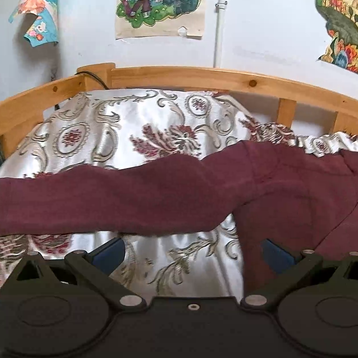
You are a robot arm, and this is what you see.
| nearer to lens (the floral satin bedspread at [140, 128] / the spot at [247, 57]) | the floral satin bedspread at [140, 128] |
| camera range to the spot at [158, 10] | 46.1 centimetres |
| true distance the spot at [253, 99] to the floral satin bedspread at [140, 128] | 34.2 centimetres |
